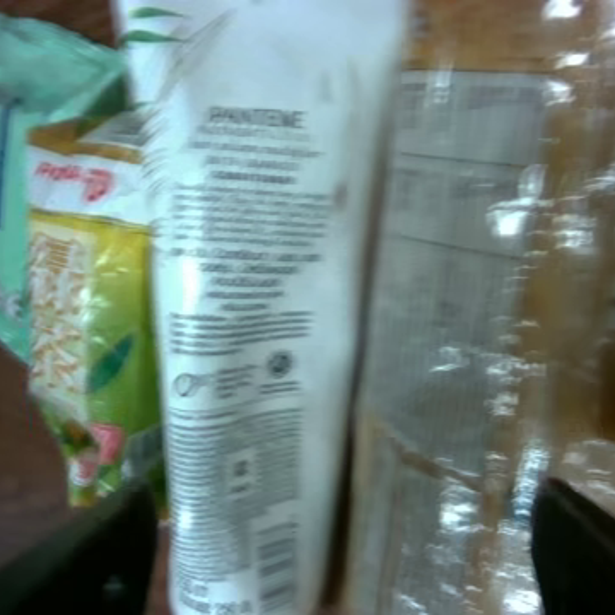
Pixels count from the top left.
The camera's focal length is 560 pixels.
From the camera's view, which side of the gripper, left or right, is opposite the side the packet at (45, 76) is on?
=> right
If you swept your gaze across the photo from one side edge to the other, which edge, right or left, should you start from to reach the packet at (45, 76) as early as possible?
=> left
